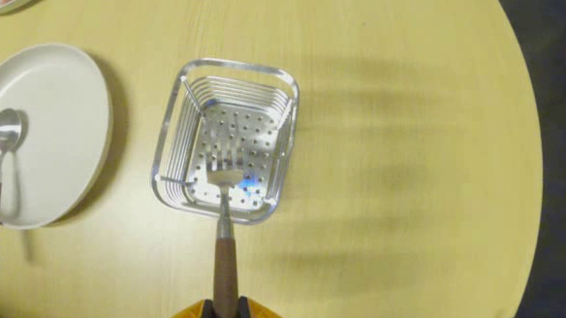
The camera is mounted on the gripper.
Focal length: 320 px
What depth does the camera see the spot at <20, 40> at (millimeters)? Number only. 279
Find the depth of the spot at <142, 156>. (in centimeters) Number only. 27.1
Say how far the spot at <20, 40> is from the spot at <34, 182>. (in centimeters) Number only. 23.1
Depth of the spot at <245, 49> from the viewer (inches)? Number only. 11.8
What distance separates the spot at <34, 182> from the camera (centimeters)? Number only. 24.6
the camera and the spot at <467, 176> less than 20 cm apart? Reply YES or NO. NO.
